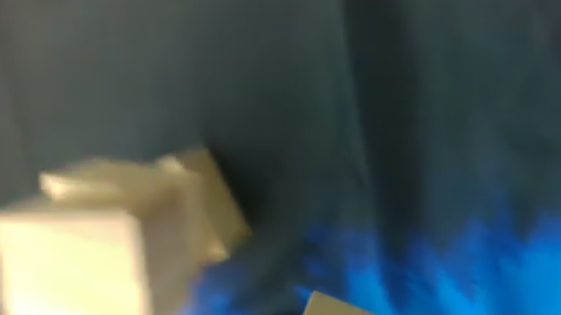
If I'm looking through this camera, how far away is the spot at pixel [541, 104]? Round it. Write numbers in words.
forty-six centimetres
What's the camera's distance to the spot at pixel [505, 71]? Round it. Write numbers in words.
forty-six centimetres
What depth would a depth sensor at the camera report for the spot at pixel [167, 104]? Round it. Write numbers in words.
fifty centimetres
